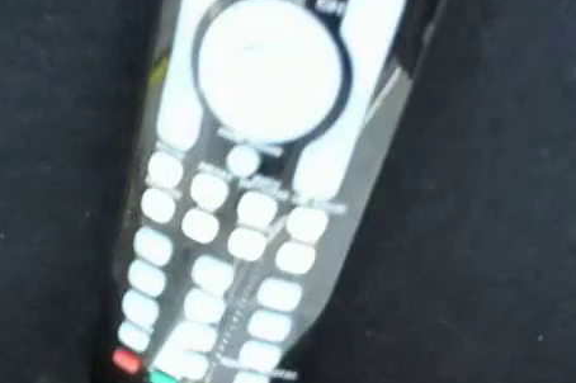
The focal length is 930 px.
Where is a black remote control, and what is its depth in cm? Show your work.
Pixel: (268, 69)
Endpoints: (150, 88), (377, 173)
Span in the image = sqrt((377 - 150)^2 + (173 - 88)^2) = 242 px
True span ≈ 4.6 cm
Depth = focal length * true span / span in the image = 930 * 4.6 / 242 = 17.7 cm
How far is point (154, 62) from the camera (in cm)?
17.7
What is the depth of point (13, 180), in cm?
20.5
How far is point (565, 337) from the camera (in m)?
0.229
